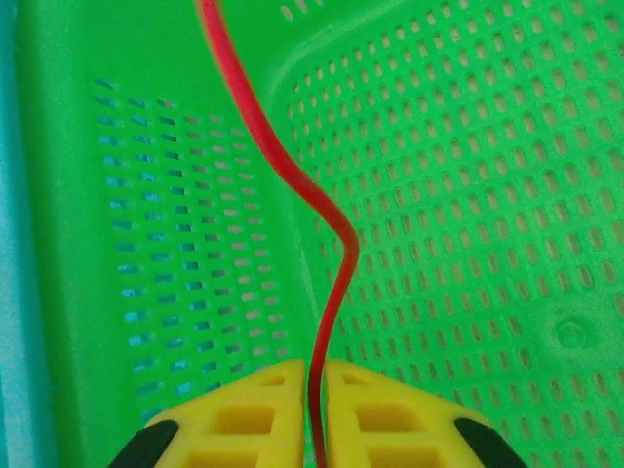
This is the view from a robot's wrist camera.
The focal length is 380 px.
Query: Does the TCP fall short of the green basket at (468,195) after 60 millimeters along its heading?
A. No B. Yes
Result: B
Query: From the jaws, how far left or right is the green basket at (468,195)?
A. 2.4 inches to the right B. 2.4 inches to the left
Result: A
